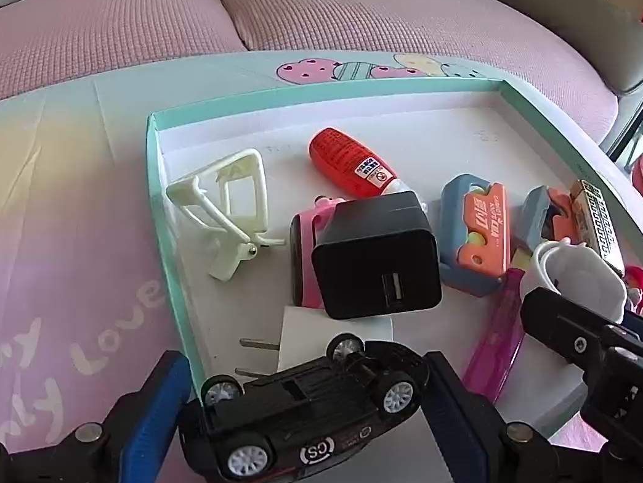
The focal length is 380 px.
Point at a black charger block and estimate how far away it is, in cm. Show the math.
Location: (376, 255)
Opposite edges: (313, 268), (436, 245)
Apparent size = √((436 − 313)² + (268 − 245)²) = 125 px
Actual size ≈ 4.2 cm
Depth = focal length × actual size / apparent size = 380 × 4.2 / 125 = 12.8 cm
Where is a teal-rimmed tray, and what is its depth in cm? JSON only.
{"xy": [467, 127], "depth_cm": 26.6}
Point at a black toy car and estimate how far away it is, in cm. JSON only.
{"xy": [303, 414], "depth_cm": 9.1}
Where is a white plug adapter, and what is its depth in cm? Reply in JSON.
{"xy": [331, 329], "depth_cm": 13.7}
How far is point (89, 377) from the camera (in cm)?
14.2
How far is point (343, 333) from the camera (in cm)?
12.8
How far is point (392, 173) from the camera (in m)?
0.197
